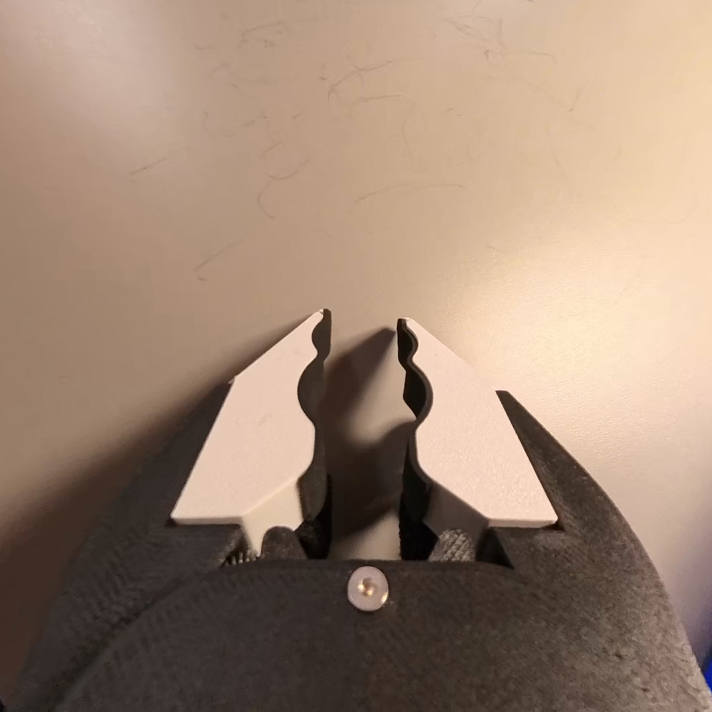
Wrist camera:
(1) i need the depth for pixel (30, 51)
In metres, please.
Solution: 0.17
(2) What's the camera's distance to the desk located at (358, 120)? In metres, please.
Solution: 0.18
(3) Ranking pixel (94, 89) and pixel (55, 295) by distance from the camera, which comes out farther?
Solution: pixel (94, 89)
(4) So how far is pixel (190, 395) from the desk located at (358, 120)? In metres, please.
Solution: 0.16
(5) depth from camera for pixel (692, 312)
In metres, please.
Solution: 0.18
